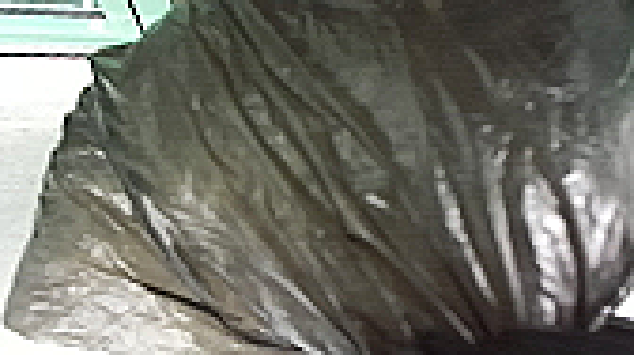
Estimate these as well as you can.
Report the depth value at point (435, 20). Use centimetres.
14.6 cm.
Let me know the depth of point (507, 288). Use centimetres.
13.0 cm.
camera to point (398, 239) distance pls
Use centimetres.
13.2 cm.
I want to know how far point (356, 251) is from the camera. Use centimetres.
13.4 cm.
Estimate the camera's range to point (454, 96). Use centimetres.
13.7 cm.
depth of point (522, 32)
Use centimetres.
14.3 cm.
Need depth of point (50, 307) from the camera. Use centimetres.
16.5 cm.
